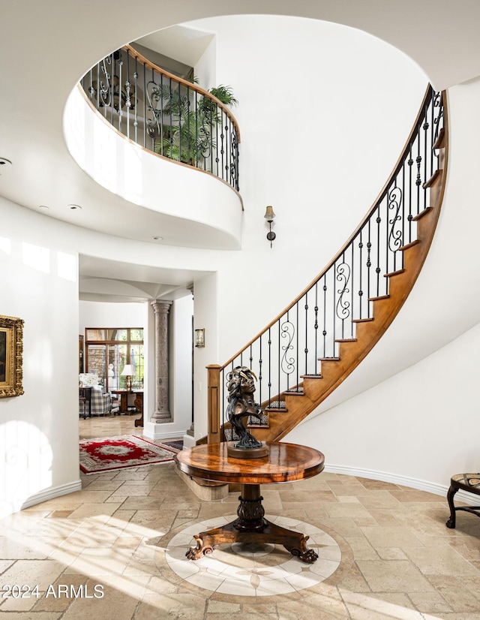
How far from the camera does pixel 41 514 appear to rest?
417 centimetres

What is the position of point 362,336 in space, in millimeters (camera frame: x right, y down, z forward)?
(1214, 264, 4367)

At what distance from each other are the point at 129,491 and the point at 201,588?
2266 millimetres

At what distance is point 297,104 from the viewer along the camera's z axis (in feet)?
21.1

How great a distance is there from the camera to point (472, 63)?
2250 millimetres

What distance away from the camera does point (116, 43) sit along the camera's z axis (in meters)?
2.16

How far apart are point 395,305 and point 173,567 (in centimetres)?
277

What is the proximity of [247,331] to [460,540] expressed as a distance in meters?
3.56

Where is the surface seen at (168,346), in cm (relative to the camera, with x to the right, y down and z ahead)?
(-142, 72, 873)

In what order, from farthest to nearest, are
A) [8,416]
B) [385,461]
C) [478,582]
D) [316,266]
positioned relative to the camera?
[316,266] > [385,461] > [8,416] > [478,582]

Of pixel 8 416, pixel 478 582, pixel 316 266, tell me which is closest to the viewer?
pixel 478 582

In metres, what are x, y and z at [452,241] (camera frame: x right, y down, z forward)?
(1.63, -0.53, 3.38)

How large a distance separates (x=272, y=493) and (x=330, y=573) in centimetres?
173

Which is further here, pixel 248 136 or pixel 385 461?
pixel 248 136

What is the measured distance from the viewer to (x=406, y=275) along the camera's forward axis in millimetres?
3822

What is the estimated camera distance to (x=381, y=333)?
4.18 metres

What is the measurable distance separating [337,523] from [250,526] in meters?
0.98

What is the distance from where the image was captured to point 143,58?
4.39 meters

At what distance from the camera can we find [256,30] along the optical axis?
6.60m

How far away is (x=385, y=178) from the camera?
19.1 feet

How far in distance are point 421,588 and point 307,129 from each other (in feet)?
18.5

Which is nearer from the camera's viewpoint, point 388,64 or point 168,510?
point 168,510

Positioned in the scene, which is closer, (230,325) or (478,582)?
(478,582)
